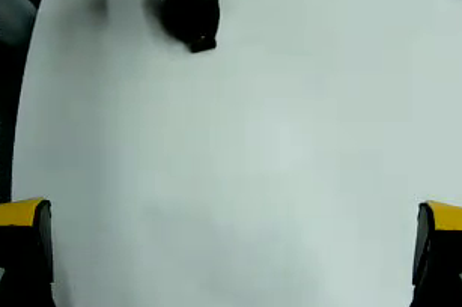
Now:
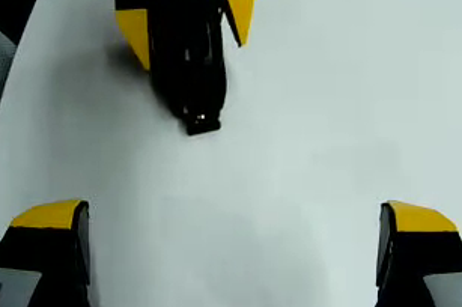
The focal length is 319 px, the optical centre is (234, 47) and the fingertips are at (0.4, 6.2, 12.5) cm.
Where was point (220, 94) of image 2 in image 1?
[215, 22]
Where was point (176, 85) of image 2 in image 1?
[183, 13]
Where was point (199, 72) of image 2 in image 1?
[201, 3]
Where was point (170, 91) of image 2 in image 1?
[175, 20]
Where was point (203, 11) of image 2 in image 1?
out of view
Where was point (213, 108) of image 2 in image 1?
[211, 30]
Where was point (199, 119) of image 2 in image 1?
[201, 38]
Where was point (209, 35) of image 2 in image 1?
out of view
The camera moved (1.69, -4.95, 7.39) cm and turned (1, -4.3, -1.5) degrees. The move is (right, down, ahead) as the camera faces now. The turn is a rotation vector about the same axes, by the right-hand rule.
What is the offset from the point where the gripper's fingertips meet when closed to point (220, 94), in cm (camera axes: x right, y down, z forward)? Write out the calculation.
In image 1: (215, 22)
Lens distortion: small
Corrected for the turn = (215, 22) rotated by (-1, 4.3, 1.5) degrees = (240, 27)
Shift in y = 27 - 94 = -67 px
Pixels from centre = 27 - 47 = -20 px
Depth = (focal length · move down - pixels from centre · move ahead) / shift = (319 · (-4.95) - (-20) · 7.39) / (-67) = (-1579.05 - (-147.8)) / (-67) = -1431.25 / (-67) = 21.4 cm
Right of the camera = (x - centre x) · depth / focal length = (220 - 234) · 21.4 / 319 = -0.9 cm
Down from the camera = (y - centre y) · depth / focal length = (94 - 47) · 21.4 / 319 = 3.2 cm
Offset = (right, down, depth) - fingertips = (-0.9, 3.2, 21.4) - (0.4, 6.2, 12.5) = (-1.3, -3.0, 8.9) cm
Would the fingertips close on that exact spot? no
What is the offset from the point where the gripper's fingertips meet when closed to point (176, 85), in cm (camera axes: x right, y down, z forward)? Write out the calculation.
In image 1: (183, 13)
Lens distortion: small
Corrected for the turn = (183, 13) rotated by (-1, 4.3, 1.5) degrees = (208, 18)
Shift in y = 18 - 85 = -67 px
Pixels from centre = 18 - 47 = -29 px
Depth = (focal length · move down - pixels from centre · move ahead) / shift = (319 · (-4.95) - (-29) · 7.39) / (-67) = (-1579.05 - (-214.31)) / (-67) = -1364.74 / (-67) = 20.4 cm
Right of the camera = (x - centre x) · depth / focal length = (176 - 234) · 20.4 / 319 = -3.7 cm
Down from the camera = (y - centre y) · depth / focal length = (85 - 47) · 20.4 / 319 = 2.4 cm
Offset = (right, down, depth) - fingertips = (-3.7, 2.4, 20.4) - (0.4, 6.2, 12.5) = (-4.1, -3.8, 7.9) cm
Would the fingertips close on that exact spot? no
